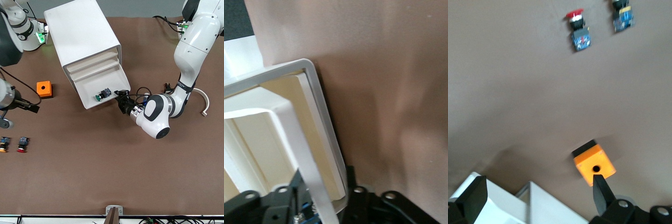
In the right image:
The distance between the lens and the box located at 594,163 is 43.8 cm.
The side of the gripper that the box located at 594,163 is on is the right.
